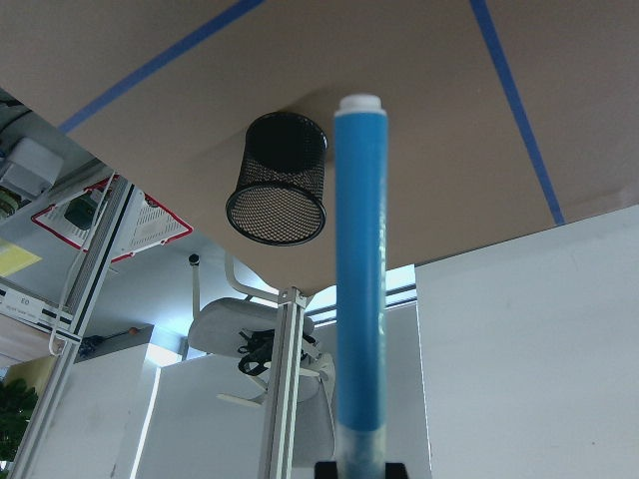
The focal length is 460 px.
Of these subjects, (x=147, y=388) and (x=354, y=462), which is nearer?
(x=354, y=462)

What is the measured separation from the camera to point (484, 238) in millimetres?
585

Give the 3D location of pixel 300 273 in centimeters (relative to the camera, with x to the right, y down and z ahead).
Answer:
(-2.9, 5.3, 67.7)

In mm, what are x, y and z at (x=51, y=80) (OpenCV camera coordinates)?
(-247, -145, 422)

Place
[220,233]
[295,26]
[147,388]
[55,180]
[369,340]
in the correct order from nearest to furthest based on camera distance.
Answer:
[369,340], [295,26], [220,233], [55,180], [147,388]

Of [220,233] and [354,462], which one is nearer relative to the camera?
[354,462]

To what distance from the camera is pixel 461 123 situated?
17.31 inches

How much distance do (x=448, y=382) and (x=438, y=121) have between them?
4.740 ft

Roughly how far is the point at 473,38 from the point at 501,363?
1471mm

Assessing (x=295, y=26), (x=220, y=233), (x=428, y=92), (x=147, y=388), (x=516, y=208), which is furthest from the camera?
(x=147, y=388)

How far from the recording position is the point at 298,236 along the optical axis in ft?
1.48

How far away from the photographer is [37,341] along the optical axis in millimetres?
1033

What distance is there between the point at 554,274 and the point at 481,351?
38.0cm

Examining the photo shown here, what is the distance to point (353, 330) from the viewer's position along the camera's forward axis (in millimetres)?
110

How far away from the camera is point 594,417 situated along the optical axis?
1.39 metres

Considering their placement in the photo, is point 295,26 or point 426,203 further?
point 426,203

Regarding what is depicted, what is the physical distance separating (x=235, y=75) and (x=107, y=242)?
0.93 meters

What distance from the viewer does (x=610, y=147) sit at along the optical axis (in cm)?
45.5

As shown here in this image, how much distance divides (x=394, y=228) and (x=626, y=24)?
0.31m

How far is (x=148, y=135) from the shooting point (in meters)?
0.47

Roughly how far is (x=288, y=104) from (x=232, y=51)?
0.07 metres

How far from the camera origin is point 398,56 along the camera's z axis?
0.39m

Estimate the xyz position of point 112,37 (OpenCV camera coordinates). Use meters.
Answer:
(-0.174, -0.168, 0.386)
